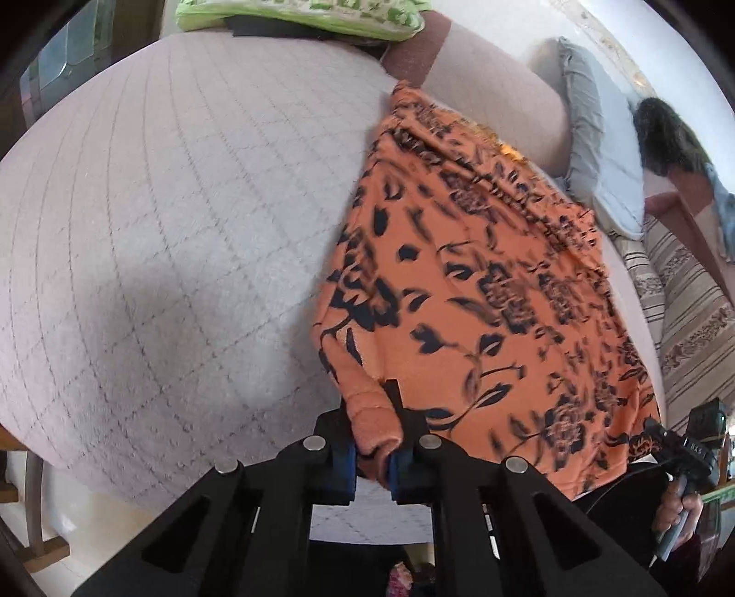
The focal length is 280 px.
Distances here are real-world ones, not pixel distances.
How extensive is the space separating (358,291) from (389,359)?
3.8 cm

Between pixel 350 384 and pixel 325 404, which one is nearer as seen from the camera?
pixel 350 384

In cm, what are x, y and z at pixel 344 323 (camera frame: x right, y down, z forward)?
(-0.9, 0.3, 11.9)

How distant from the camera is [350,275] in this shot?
0.453 ft

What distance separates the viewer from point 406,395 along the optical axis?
5.38 inches

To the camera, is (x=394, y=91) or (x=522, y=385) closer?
(x=522, y=385)

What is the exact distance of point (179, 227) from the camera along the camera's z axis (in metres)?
0.132

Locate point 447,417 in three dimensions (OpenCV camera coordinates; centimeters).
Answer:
(4.3, 5.5, 14.0)

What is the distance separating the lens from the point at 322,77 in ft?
0.970

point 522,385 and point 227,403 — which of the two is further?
point 522,385

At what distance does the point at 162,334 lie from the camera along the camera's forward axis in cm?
10.9

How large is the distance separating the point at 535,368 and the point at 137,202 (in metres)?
0.306

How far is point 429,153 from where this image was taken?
0.256m

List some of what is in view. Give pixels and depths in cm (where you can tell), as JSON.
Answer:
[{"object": "brown cushion", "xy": [407, 62]}, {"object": "grey pillow", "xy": [602, 152]}, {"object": "striped cover", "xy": [689, 312]}, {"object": "quilted pale bed", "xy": [183, 229], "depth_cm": 13.3}, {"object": "green patterned pillow", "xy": [302, 16]}]

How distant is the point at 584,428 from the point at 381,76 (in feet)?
2.018

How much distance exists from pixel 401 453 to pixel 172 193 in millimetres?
192

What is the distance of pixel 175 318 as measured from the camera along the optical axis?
0.114 m

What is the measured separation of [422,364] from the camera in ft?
0.486
